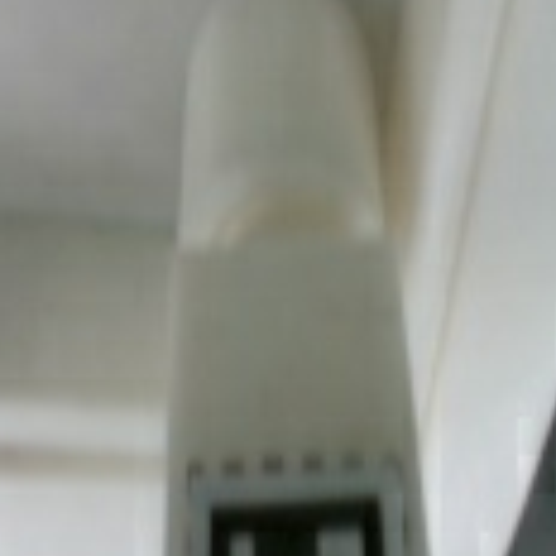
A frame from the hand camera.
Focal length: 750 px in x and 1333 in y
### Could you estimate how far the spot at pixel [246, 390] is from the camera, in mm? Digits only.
92

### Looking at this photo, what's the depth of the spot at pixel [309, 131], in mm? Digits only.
110

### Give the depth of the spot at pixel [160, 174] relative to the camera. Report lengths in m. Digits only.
0.142

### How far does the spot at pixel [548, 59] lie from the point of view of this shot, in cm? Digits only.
9.9

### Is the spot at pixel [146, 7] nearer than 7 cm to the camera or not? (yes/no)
No

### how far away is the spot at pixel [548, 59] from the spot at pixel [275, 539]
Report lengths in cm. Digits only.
5.0

